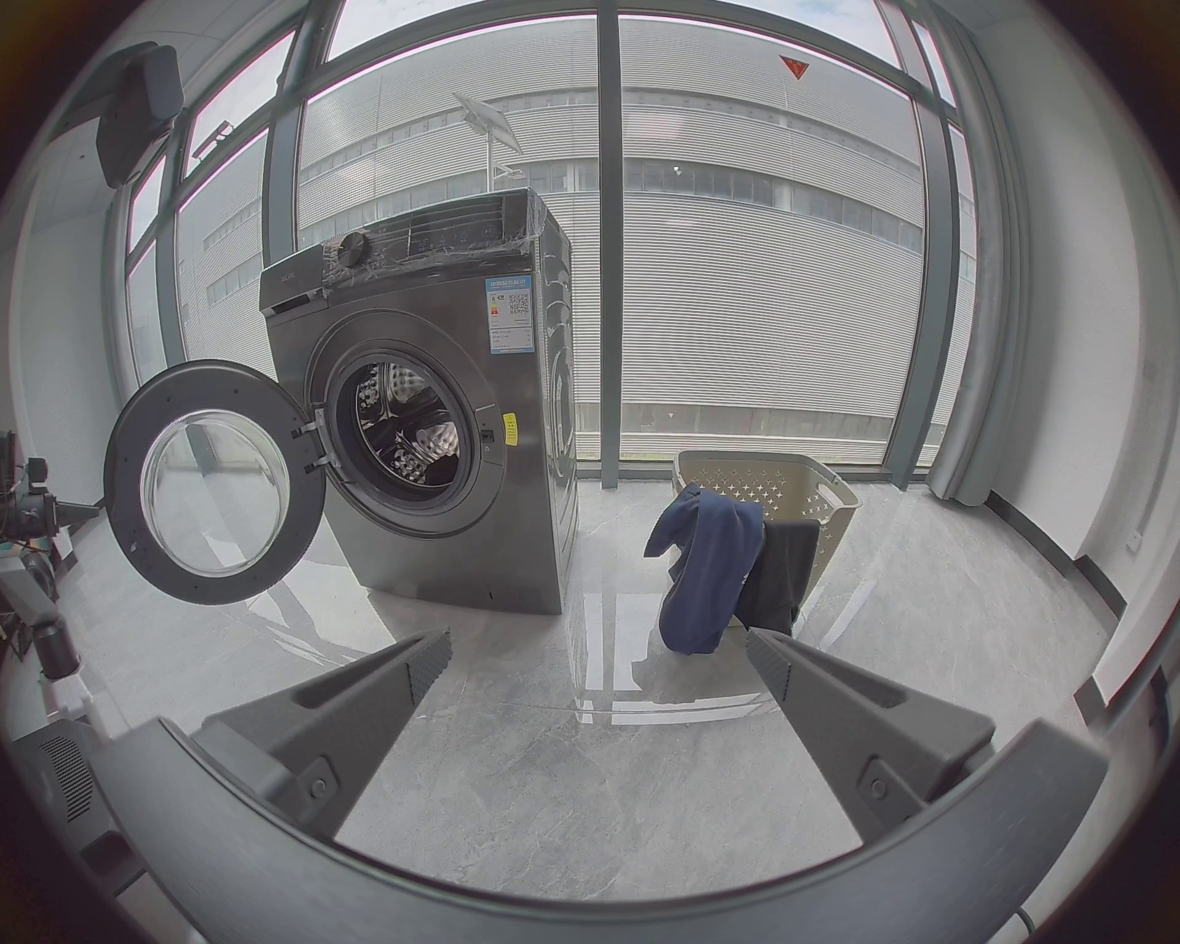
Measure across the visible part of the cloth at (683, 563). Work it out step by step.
Actual span: about 19.7 cm
Edges: (645, 547), (741, 588)
Apparent span = sqrt((741 - 645)^2 + (588 - 547)^2) = 104 px
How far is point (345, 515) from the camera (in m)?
0.64
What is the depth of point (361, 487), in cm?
59.9
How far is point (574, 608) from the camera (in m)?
0.77
